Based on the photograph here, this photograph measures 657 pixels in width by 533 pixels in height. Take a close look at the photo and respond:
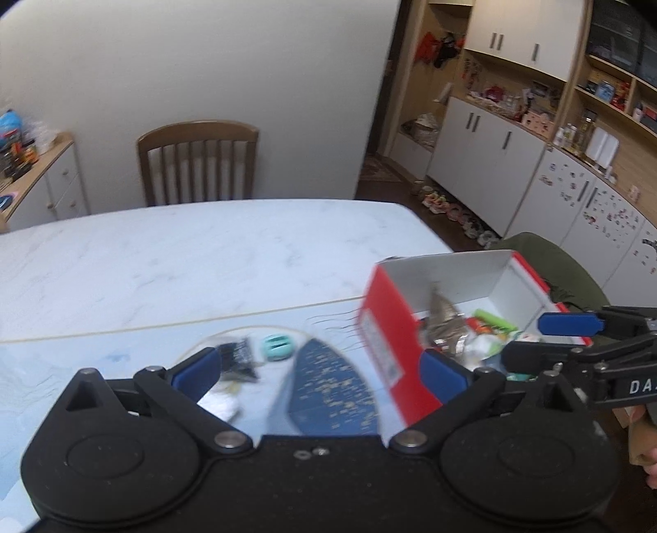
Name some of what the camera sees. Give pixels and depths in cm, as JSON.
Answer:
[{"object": "box", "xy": [385, 327], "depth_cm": 33.2}]

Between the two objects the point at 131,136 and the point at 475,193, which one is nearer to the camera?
the point at 131,136

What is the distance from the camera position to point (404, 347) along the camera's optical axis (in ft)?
0.986

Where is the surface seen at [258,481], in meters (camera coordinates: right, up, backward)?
(-0.012, -0.037, -0.046)

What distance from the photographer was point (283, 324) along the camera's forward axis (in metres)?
0.389

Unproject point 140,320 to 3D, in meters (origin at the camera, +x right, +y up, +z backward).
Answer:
(-0.237, -0.052, -0.348)

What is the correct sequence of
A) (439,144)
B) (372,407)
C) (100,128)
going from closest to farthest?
(372,407) < (100,128) < (439,144)

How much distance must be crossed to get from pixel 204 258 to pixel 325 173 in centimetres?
104.1

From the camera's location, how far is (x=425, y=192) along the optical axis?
242.8 centimetres

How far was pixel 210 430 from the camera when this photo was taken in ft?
0.197

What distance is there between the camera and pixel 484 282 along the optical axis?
1.506 ft

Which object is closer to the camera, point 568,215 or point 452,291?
point 452,291

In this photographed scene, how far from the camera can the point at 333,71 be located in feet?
3.371

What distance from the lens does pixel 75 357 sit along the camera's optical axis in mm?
281

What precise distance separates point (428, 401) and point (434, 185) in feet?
8.565

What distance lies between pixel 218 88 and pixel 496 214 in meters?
1.954

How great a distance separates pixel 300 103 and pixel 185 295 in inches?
40.01

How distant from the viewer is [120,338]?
1.050 ft
